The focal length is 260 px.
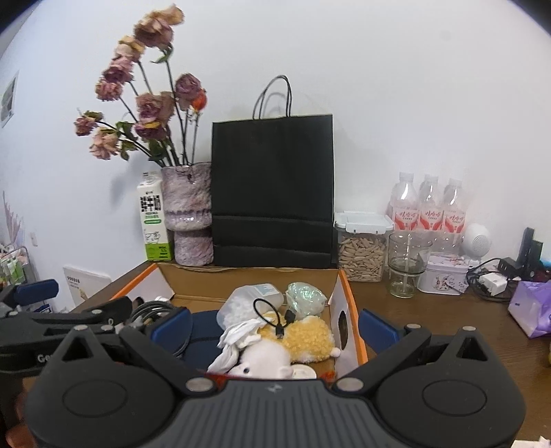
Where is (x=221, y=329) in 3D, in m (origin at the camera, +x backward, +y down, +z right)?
(-0.320, 0.105, -0.071)

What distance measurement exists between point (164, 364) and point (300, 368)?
0.218 meters

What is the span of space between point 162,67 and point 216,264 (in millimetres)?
583

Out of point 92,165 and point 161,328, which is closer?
point 161,328

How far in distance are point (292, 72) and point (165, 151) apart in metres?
0.339

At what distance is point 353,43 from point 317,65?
10.8cm

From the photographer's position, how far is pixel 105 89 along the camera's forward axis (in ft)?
1.286

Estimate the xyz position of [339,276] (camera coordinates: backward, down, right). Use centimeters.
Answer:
(-39.2, 4.4, 9.9)

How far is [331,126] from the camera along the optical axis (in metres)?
0.406

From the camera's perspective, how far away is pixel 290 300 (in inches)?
14.28

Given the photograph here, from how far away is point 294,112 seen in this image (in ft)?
1.715

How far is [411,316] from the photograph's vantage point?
0.381 metres

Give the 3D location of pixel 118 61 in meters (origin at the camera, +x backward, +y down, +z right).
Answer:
(-0.314, -0.353, -0.297)

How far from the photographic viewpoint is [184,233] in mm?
568

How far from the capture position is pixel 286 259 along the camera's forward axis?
20.57 inches

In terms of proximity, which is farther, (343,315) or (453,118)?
(453,118)

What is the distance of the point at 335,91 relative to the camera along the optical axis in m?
0.482

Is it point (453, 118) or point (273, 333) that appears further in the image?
point (453, 118)

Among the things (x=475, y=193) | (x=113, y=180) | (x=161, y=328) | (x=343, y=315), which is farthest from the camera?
(x=113, y=180)

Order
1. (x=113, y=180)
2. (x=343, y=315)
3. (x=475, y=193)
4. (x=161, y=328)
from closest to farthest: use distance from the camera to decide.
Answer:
(x=161, y=328) → (x=343, y=315) → (x=475, y=193) → (x=113, y=180)

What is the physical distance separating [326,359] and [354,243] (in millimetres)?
259

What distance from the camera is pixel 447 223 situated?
0.470m

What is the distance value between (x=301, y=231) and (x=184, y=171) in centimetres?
27.6
